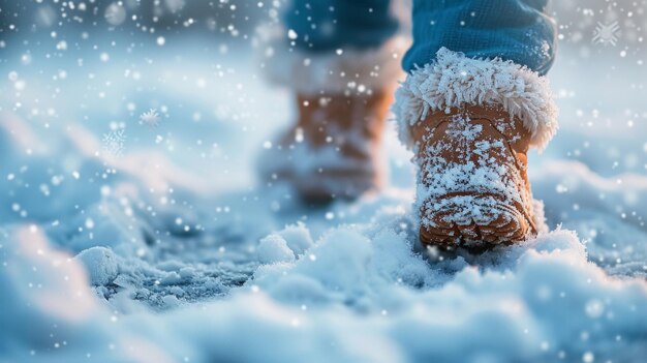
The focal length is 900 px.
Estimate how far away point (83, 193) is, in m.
0.972
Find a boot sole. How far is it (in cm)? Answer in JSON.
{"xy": [475, 222], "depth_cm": 69.6}
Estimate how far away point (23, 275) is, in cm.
55.6
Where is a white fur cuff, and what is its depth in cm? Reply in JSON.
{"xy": [478, 89], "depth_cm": 74.7}
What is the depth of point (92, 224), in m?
0.891
